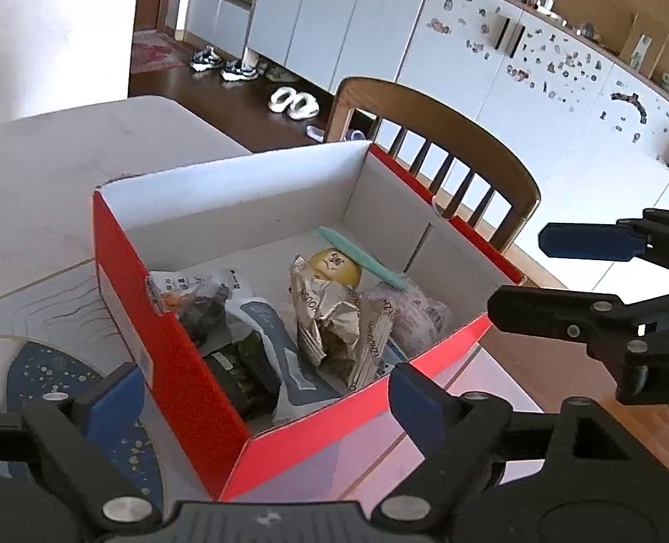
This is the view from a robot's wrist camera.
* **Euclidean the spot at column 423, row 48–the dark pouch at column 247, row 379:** 75.9 inches
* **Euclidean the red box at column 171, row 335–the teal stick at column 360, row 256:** 8.3 inches
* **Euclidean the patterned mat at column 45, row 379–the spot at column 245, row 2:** 104.7 inches
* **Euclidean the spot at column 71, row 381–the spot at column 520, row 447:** 12.5 inches
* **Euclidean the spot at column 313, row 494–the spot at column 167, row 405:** 4.7 inches
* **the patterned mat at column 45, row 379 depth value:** 11.6 inches
